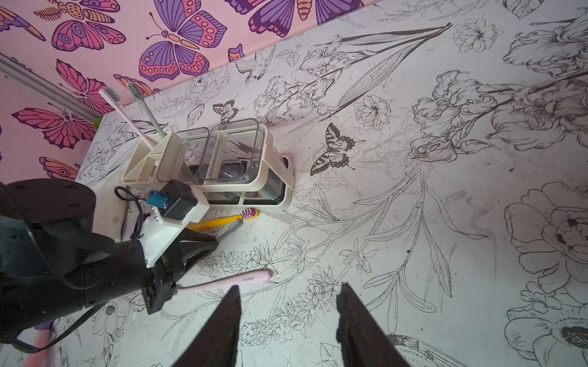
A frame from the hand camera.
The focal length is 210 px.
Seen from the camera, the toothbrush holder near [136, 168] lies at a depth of 307mm.
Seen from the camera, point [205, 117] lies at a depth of 478mm.
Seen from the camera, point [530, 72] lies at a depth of 261mm.
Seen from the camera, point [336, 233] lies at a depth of 277mm.
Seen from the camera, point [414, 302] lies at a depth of 221mm.
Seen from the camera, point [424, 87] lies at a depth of 306mm.
